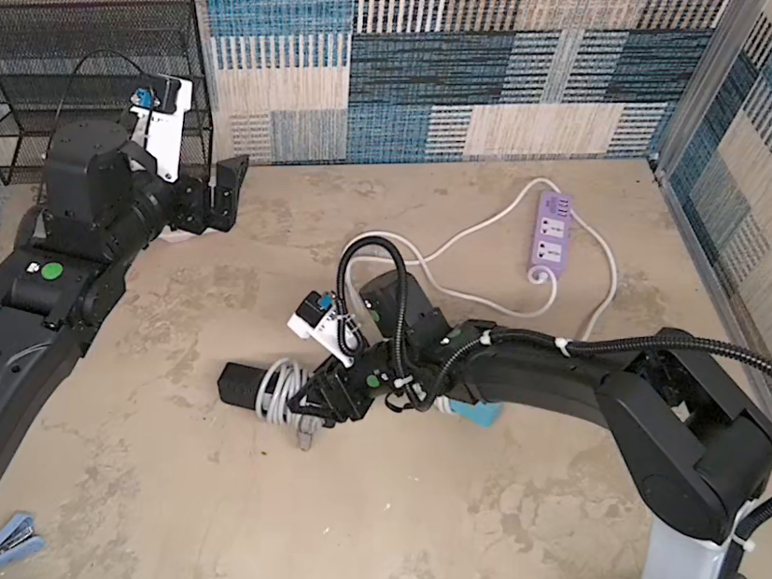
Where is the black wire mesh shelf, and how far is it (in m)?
(35, 59), 1.102 m
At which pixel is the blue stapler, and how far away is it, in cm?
(19, 541), 82.1 cm
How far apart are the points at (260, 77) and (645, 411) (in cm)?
79.7
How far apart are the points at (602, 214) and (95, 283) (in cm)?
90.0
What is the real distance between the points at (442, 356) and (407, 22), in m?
0.570
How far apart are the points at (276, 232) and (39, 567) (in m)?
0.575
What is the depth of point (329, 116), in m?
1.193
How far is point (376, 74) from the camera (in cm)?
113.2
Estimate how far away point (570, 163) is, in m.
1.251
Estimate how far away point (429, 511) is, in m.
0.870
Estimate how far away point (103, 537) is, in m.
0.856
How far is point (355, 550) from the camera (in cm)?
84.3
